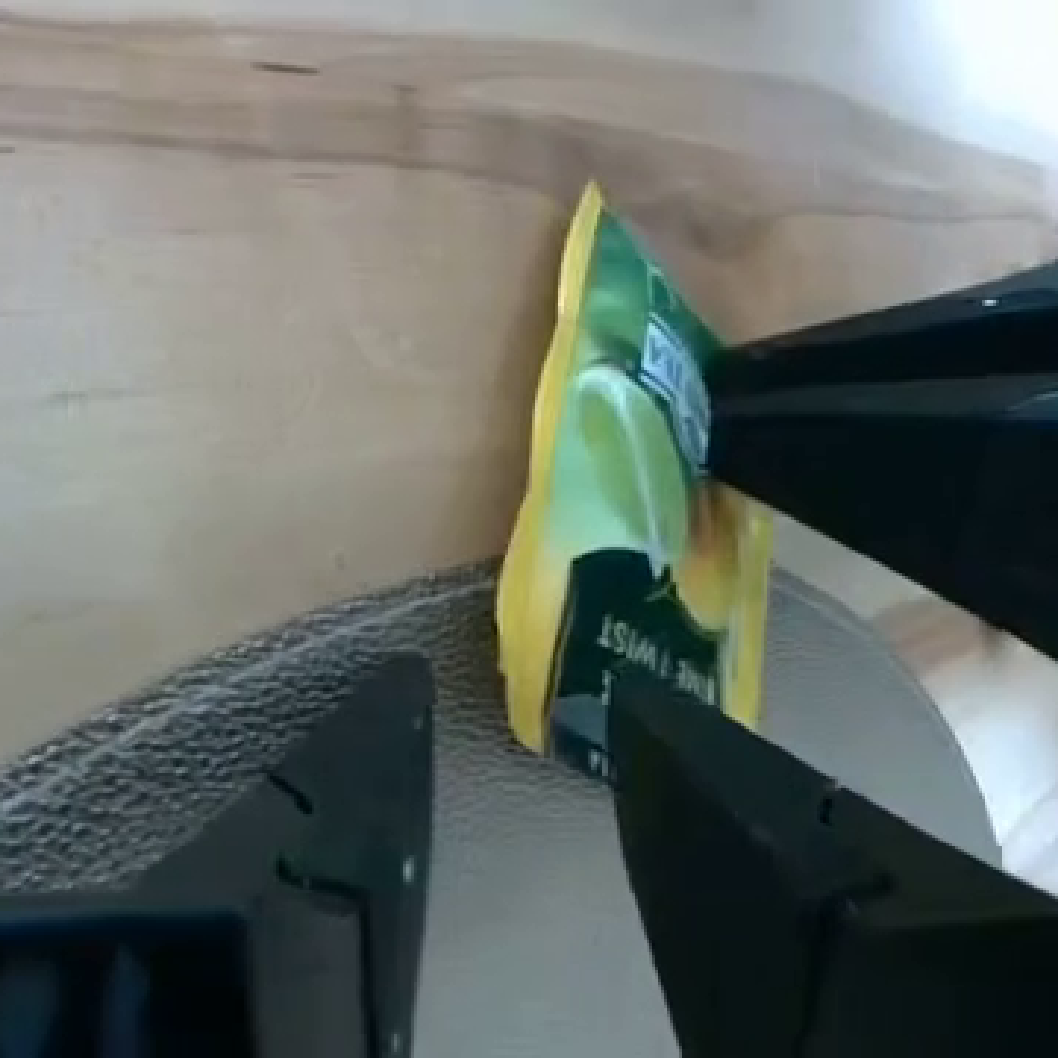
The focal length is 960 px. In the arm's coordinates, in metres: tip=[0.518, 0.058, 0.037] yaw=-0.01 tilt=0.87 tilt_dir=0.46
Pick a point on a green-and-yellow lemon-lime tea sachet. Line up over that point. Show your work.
Green-and-yellow lemon-lime tea sachet: pixel (636, 568)
Spot straight below the gripper: (453, 692)
Gap right in the image ≈ 0.024 m
Gap up in the image ≈ 0.014 m
Image right, in the arm's axes = (cos(yaw), sin(yaw)) = (cos(-0.01), sin(-0.01)) = (1.000, -0.010)
Image up, in the arm's axes = (-sin(yaw), cos(yaw)) = (0.010, 1.000)
Move = gap right * image right + gap up * image up = 0.024 * (1.000, -0.010) + 0.014 * (0.010, 1.000) = (0.024, 0.014) m
Target = tip + move = (0.518, 0.058) + (0.024, 0.014) = (0.542, 0.072) m
Distance to move = sqrt(0.024^2 + 0.014^2) = 0.028 m
Lined up before moving (within 0.02 m)? 0.028 >= 0.02, so no
